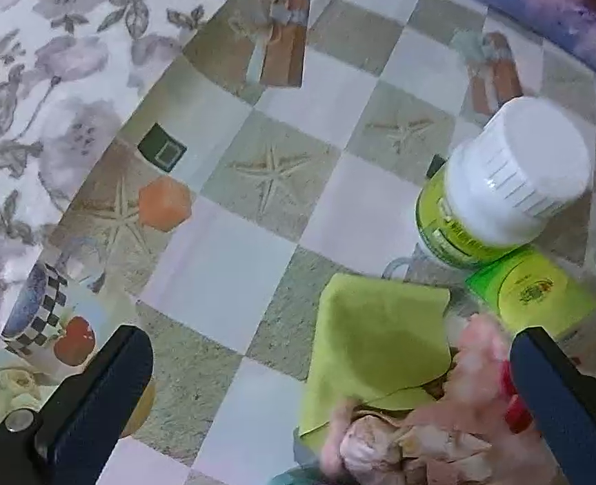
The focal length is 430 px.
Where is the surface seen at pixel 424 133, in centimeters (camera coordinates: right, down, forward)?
(8.3, -7.1, 26.3)

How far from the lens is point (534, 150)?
14.6 cm

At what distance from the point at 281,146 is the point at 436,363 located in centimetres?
15.4

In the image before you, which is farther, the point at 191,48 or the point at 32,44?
the point at 32,44

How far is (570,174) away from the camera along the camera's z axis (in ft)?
0.472

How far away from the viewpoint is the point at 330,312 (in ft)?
0.681

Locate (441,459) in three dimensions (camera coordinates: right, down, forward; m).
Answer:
(0.059, 0.094, 0.157)

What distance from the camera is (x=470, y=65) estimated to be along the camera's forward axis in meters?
0.289

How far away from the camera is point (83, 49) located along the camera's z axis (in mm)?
260

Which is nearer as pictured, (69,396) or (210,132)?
(69,396)

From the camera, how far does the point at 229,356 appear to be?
8.24 inches

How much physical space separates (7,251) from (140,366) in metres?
0.174

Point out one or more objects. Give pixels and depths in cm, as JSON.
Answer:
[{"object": "green cloth", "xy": [372, 343], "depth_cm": 20.5}, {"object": "small box", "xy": [531, 294], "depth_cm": 18.8}, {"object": "checkered table", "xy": [262, 218], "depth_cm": 23.3}, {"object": "bottle", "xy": [497, 191], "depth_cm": 15.8}]

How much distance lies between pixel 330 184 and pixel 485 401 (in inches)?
5.77

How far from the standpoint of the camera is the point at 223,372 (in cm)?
20.6

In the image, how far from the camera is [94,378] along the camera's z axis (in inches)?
3.31

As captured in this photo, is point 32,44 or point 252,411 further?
point 32,44
